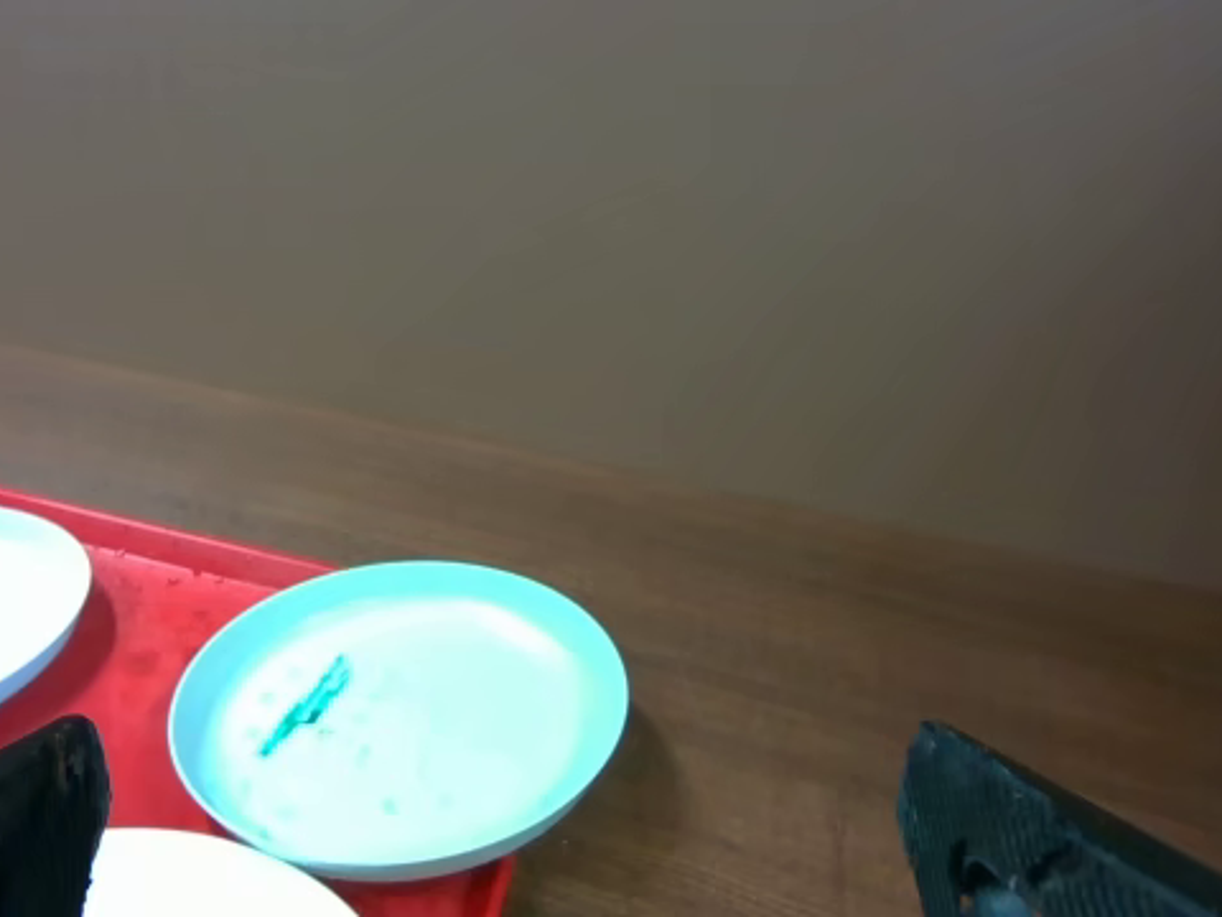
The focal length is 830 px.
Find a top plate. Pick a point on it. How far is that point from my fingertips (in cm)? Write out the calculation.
Where the fingertips would meet: pixel (502, 759), depth: about 9.5 cm
Top plate: pixel (395, 727), depth: about 34.1 cm
Forward = object depth - fingertip depth = 34.1 - 9.5 = 24.6 cm
Right of the fingertips: about -4.5 cm
Down from the fingertips: about 7.8 cm
Straight-line distance = sqrt(forward^2 + right^2 + down^2) = sqrt(24.6^2 + (-4.5)^2 + 7.8^2) = 26.2 cm
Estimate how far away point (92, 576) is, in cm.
42.8
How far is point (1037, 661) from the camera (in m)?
0.46
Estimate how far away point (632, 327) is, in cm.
58.9
